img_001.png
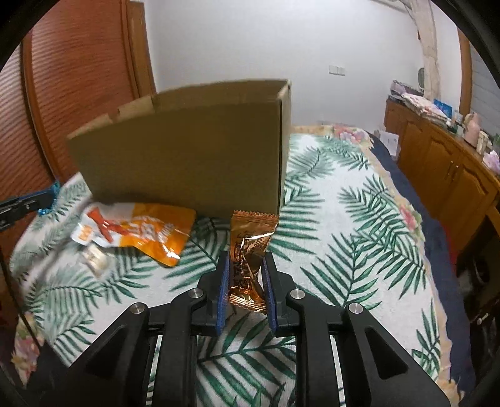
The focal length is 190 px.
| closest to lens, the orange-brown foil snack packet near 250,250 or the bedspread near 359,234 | The orange-brown foil snack packet |
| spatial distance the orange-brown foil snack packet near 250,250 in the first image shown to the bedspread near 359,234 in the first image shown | 0.135 m |
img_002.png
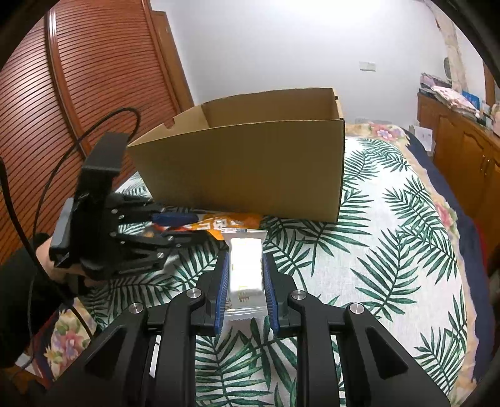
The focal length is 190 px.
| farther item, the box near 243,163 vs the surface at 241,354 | The box near 243,163 |
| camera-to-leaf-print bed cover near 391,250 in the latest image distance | 0.161 m |
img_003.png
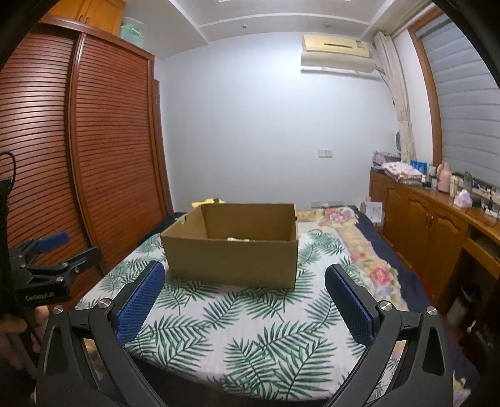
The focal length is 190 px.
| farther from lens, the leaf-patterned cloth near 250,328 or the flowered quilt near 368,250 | The flowered quilt |
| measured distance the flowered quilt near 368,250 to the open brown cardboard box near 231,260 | 0.884 m |
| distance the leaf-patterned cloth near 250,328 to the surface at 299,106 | 2.183 m |
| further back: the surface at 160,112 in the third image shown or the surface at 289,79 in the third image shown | The surface at 160,112 in the third image shown |
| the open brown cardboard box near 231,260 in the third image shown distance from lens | 0.390 m |
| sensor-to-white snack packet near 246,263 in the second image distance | 0.117 m |
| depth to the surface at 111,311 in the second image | 0.171 m |
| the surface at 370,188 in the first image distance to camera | 0.231 m |
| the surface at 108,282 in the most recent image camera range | 0.413 m |
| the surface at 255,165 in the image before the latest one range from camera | 0.196 m |
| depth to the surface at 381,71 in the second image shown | 1.156 m |
